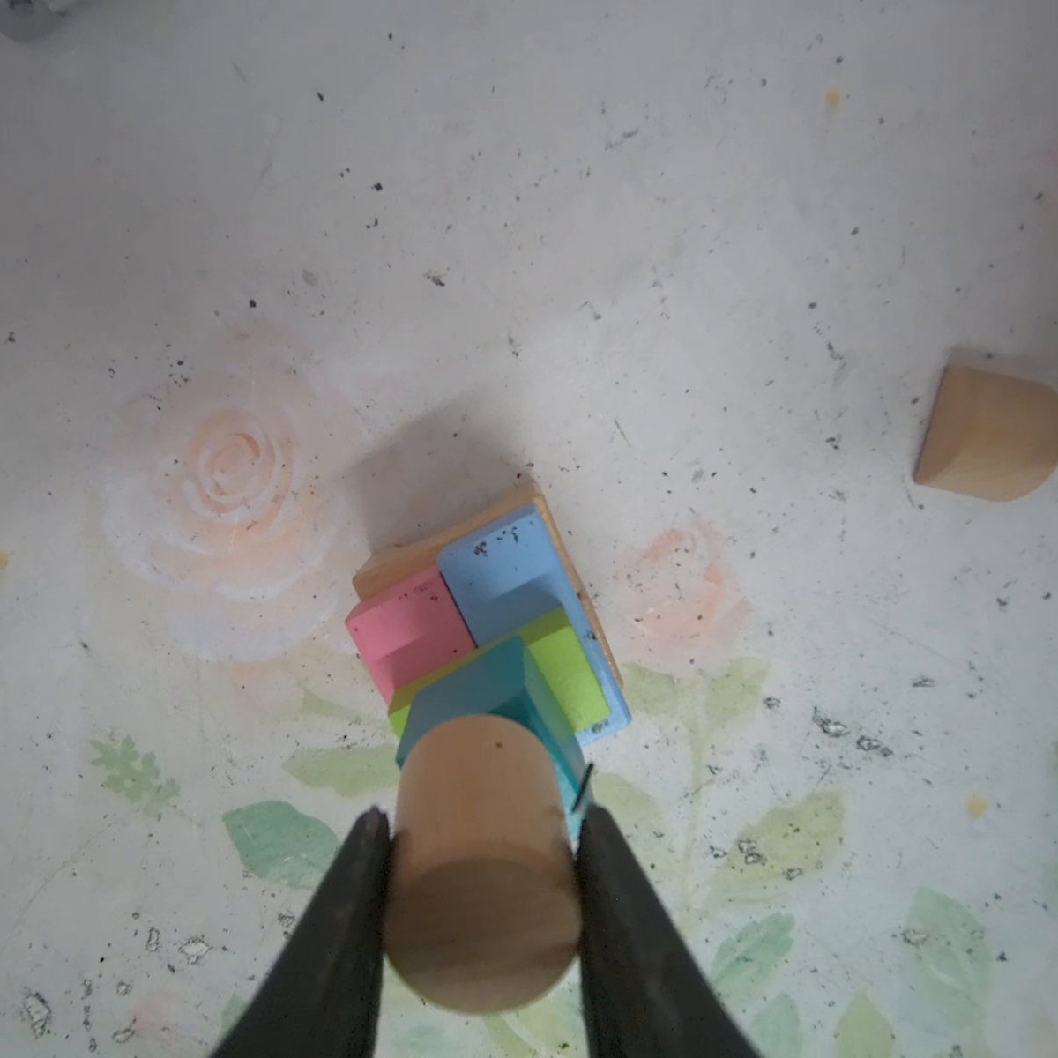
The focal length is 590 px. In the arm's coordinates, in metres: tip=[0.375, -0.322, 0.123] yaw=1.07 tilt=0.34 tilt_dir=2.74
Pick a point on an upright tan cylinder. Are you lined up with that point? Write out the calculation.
Upright tan cylinder: at (481, 880)
Going straight down, the gripper lands at: (481, 853)
Error right in the image: about 0.001 m
Error up in the image: about 0.005 m, after correcting for the viewing angle (in raw pixels, the point is below the landing spot)
Image right, in the arm's axes = (cos(yaw), sin(yaw)) = (cos(1.07), sin(1.07)) = (0.480, 0.877)
Image up, in the arm's axes = (-sin(yaw), cos(yaw)) = (-0.877, 0.480)
Move = error right * image right + error up * image up = 0.001 * (0.480, 0.877) + 0.005 * (-0.877, 0.480) = (-0.004, 0.003) m
Goal = tip + move = (0.375, -0.322) + (-0.004, 0.003) = (0.371, -0.319) m
Distance to move = sqrt((-0.004)^2 + 0.003^2) = 0.005 m
Lined up (within 0.02 m)? 0.005 < 0.02, so yes
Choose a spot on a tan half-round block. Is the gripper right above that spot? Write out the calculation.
Tan half-round block: at (993, 435)
Going straight down, the gripper lands at: (481, 853)
Error right in the image: about 0.146 m
Error up in the image: about 0.060 m
Image right, in the arm's axes = (cos(yaw), sin(yaw)) = (cos(1.07), sin(1.07)) = (0.480, 0.877)
Image up, in the arm's axes = (-sin(yaw), cos(yaw)) = (-0.877, 0.480)
Move = error right * image right + error up * image up = 0.146 * (0.480, 0.877) + 0.060 * (-0.877, 0.480) = (0.017, 0.157) m
Goal = tip + move = (0.375, -0.322) + (0.017, 0.157) = (0.392, -0.165) m
Distance to move = sqrt(0.017^2 + 0.157^2) = 0.158 m
Lined up (within 0.02 m)? 0.158 >= 0.02, so no
